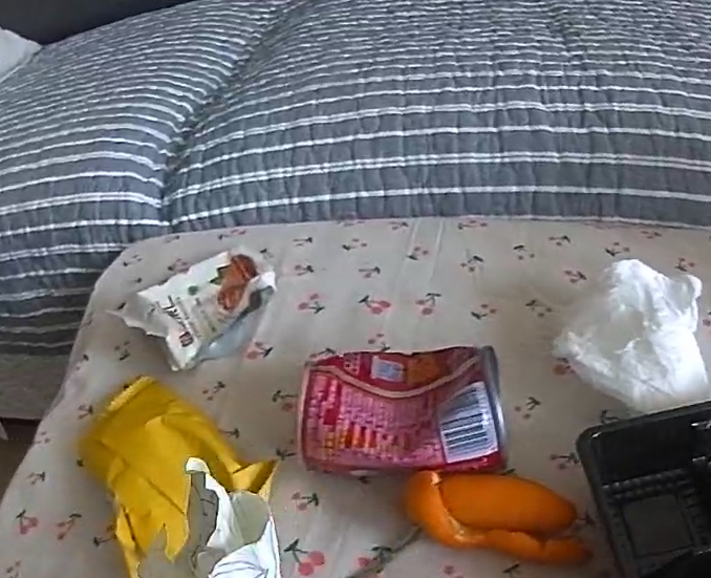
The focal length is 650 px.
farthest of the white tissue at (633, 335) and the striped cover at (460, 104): The striped cover.
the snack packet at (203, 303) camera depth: 371 millimetres.
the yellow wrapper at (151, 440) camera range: 279 millimetres.
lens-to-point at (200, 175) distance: 465 millimetres.
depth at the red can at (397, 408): 260 millimetres.
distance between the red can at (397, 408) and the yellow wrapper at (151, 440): 114 millimetres.
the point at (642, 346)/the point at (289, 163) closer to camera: The point at (642, 346).
